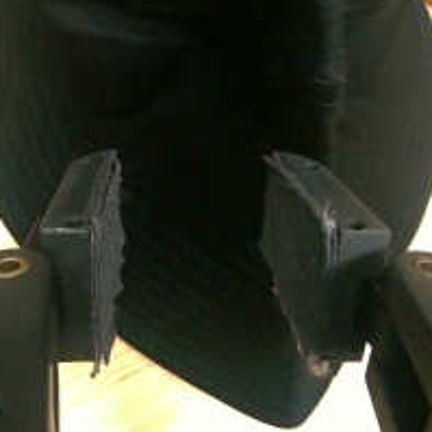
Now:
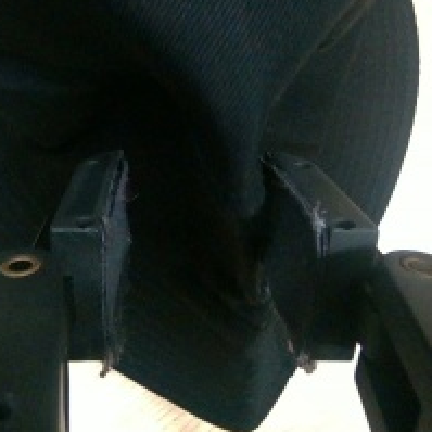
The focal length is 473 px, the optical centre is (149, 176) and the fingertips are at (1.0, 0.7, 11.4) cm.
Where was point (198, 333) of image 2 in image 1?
[238, 333]
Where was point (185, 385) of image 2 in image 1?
[229, 382]
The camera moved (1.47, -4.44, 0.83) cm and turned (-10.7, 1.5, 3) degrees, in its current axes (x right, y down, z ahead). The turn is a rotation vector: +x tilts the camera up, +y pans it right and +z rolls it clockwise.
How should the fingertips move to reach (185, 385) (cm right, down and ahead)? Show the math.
Match in image 1: (229, 382)
Lens distortion: small
Without the rotation = (229, 382) rotated by (10.7, -1.5, -3) degrees = (220, 279)
Disparity in y = 279 − 385 = -106 px
Pixels from centre = 279 − 176 = 103 px
Depth = (focal length × move down − pixels from centre × move ahead) ÷ disparity = (473 × (-4.44) − 103 × 0.83) ÷ (-106) = (-2100.12 − 85.49) ÷ (-106) = -2185.61 ÷ (-106) = 20.6 cm
Right of the camera = (x − centre x) × depth ÷ focal length = (185 − 149) × 20.6 ÷ 473 = 1.6 cm
Down from the camera = (y − centre y) × depth ÷ focal length = (385 − 176) × 20.6 ÷ 473 = 9.1 cm
From the fingertips = (right, down, depth) − fingertips = (1.6, 9.1, 20.6) − (1.0, 0.7, 11.4) = (0.6, 8.4, 9.2) cm
Would the fingertips close on that exact spot? no
